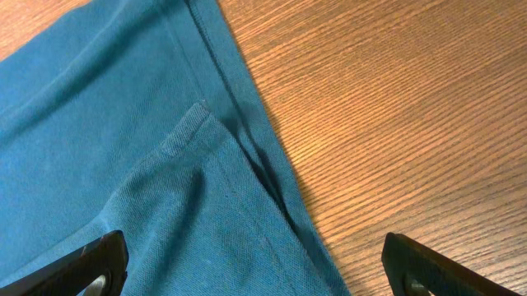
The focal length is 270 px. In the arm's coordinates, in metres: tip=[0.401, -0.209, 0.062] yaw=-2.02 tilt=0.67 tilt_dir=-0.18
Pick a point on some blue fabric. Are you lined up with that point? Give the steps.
Blue fabric: at (142, 153)
Spot straight below the gripper: (284, 228)
Offset right in the picture ≈ -0.107 m
Offset up in the picture ≈ 0.051 m
Picture right, in the arm's axes = (cos(yaw), sin(yaw)) = (cos(-2.02), sin(-2.02)) = (-0.434, -0.901)
Picture up, in the arm's axes = (-sin(yaw), cos(yaw)) = (0.901, -0.434)
Move = offset right × picture right + offset up × picture up = -0.107 × (-0.434, -0.901) + 0.051 × (0.901, -0.434) = (0.092, 0.074) m
New position = tip + move = (0.401, -0.209) + (0.092, 0.074) = (0.493, -0.135) m
Distance to move = √(0.092² + 0.074²) = 0.118 m
Lined up (within 0.02 m)? 0.118 ≥ 0.02, so no
